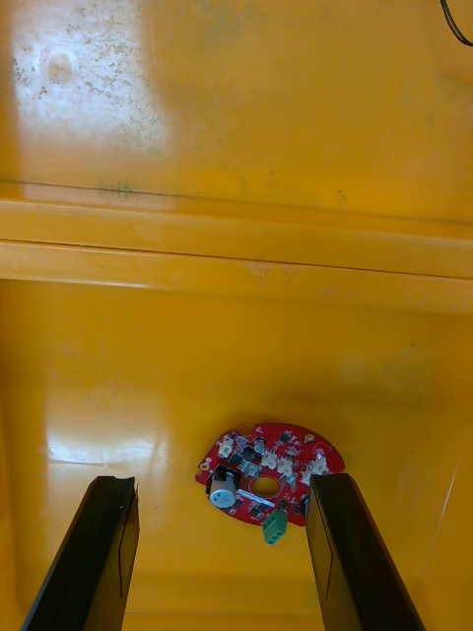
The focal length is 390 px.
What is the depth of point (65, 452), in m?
0.251
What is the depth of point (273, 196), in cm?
20.5
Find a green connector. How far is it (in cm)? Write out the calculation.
Location: (273, 526)
Endpoints: (274, 511), (274, 543)
Apparent size = 543 - 511 = 32 px
Real size ≈ 2.0 cm
Distance from the camera = focal length * real size / apparent size = 390 * 2.0 / 32 = 24.4 cm
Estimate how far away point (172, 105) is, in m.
0.192
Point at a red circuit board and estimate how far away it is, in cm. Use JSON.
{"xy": [291, 456], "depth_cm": 23.7}
